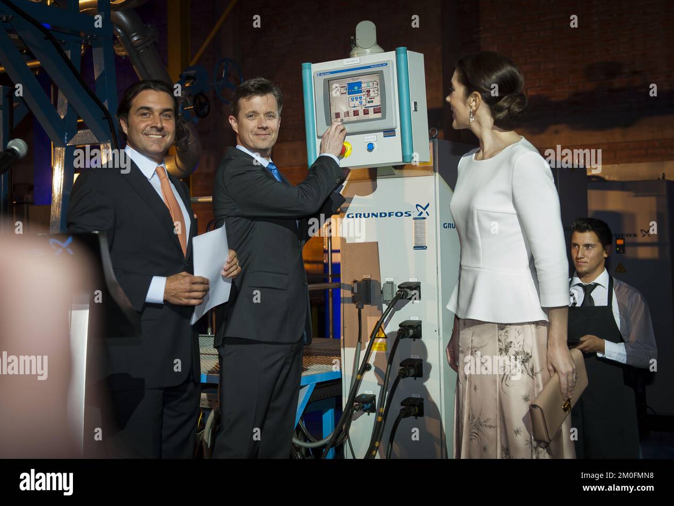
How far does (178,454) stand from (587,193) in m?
4.47

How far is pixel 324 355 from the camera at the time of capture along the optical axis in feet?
11.3

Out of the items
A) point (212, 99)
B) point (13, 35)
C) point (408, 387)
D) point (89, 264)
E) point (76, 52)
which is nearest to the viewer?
point (89, 264)

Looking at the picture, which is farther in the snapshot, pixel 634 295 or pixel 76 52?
pixel 76 52

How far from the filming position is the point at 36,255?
1468 millimetres

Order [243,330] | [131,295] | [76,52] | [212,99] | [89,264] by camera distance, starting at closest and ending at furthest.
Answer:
[89,264] → [131,295] → [243,330] → [76,52] → [212,99]

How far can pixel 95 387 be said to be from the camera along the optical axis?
65.9 inches

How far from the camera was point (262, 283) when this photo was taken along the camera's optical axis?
7.43 ft

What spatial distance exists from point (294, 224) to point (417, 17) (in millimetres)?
4898

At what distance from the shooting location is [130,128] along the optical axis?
6.91 ft

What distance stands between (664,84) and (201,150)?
4344mm

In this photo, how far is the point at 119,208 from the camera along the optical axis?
1916 mm

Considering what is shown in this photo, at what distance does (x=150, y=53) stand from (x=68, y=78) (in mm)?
2408

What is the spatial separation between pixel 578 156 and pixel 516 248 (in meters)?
4.83

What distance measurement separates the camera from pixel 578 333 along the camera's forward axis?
2.91m

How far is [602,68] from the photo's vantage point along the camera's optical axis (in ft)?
20.3

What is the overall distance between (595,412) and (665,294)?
2.98 metres

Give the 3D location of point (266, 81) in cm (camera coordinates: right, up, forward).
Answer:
(-26, 62, 236)

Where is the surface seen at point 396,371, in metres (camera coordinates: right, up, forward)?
(0.27, -0.54, 2.97)

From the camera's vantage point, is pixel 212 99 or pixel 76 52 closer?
pixel 76 52

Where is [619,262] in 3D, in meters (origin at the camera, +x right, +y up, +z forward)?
(2.34, -0.08, 5.43)

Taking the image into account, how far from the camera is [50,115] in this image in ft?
11.8
